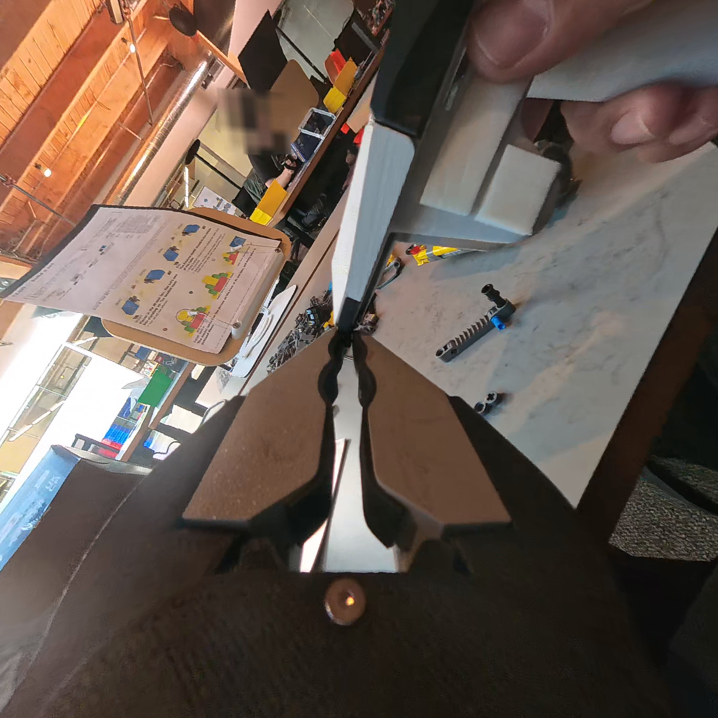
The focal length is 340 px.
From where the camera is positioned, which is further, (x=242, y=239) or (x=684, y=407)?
(x=242, y=239)

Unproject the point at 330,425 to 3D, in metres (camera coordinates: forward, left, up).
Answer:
(0.092, 0.008, -0.018)

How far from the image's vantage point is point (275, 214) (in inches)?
76.32

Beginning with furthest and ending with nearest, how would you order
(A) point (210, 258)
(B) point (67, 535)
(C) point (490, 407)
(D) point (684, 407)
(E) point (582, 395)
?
(A) point (210, 258), (B) point (67, 535), (D) point (684, 407), (C) point (490, 407), (E) point (582, 395)

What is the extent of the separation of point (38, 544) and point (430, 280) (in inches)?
16.88

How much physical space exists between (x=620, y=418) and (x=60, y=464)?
1.312ft

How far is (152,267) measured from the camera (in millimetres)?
619

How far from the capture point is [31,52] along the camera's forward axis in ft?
11.76

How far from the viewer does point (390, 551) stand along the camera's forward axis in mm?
186

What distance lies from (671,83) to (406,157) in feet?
0.25

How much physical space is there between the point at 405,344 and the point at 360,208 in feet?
0.61

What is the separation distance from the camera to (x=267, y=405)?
0.09m

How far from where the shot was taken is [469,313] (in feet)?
0.79

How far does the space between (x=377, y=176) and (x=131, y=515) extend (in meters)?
0.10

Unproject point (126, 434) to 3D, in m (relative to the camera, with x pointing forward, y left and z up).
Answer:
(3.193, 2.244, -0.726)

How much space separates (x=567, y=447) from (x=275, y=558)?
0.441 ft

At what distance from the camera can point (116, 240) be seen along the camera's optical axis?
0.67 metres

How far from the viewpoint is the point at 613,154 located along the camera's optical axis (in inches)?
8.28

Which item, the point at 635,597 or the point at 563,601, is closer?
the point at 563,601

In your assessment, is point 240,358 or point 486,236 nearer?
point 486,236

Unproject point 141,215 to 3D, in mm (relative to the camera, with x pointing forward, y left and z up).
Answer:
(701, 454, 299)

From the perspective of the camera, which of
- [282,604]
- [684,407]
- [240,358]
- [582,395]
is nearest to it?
[282,604]

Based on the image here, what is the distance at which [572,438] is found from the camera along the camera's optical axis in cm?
14.5
